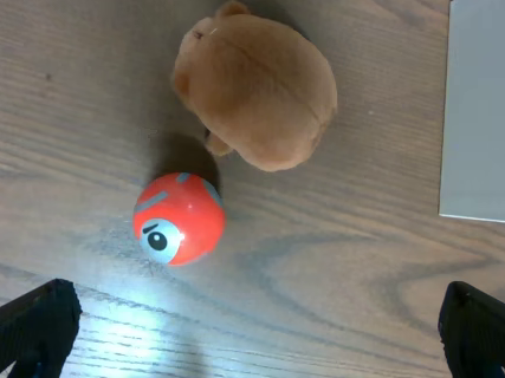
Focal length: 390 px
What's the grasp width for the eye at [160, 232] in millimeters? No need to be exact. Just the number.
26

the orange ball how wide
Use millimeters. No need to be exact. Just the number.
54

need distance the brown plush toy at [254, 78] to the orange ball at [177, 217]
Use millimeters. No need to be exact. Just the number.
91

